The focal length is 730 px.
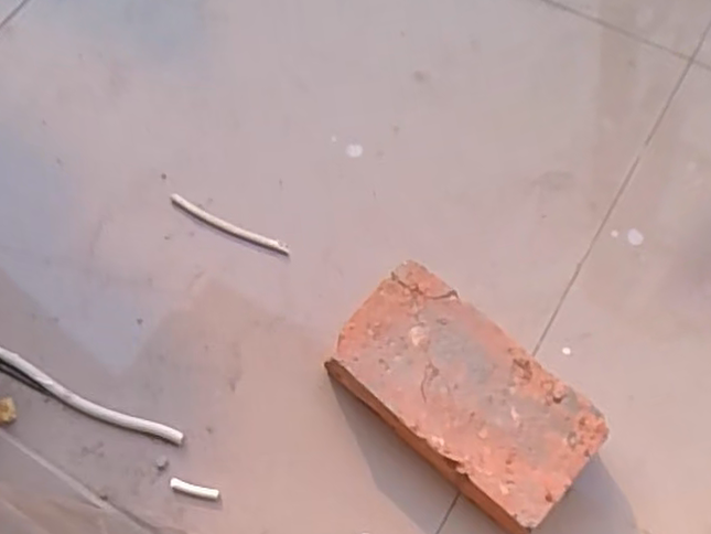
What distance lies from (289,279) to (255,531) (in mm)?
198

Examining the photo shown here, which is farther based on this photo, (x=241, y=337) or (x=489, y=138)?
(x=489, y=138)

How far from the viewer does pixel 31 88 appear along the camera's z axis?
0.653 meters

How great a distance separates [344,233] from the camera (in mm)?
623

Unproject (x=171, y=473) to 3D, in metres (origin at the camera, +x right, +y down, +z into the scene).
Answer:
(-0.137, 0.154, 0.541)

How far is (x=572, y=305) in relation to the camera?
60.6 centimetres

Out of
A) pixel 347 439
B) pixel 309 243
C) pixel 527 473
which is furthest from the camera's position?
pixel 309 243

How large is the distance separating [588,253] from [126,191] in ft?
1.305

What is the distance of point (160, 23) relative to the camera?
2.268ft

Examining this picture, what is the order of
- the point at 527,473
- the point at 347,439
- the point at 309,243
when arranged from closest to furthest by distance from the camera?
1. the point at 527,473
2. the point at 347,439
3. the point at 309,243

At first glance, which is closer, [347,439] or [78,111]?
[347,439]

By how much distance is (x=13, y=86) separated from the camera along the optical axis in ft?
2.155

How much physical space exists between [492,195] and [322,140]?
0.529 ft

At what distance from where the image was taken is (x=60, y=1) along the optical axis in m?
0.677

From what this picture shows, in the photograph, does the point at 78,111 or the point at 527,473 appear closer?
the point at 527,473

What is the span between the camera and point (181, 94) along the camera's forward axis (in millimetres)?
661

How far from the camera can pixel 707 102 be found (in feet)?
2.315

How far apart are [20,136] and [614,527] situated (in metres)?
0.583

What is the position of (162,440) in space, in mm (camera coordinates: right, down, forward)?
(-146, 131, 548)

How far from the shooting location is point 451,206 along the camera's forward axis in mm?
639

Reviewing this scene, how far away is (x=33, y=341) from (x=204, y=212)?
0.173 metres

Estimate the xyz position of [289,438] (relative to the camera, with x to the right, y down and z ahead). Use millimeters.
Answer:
(-51, 131, 557)

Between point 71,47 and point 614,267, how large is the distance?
52.2 cm
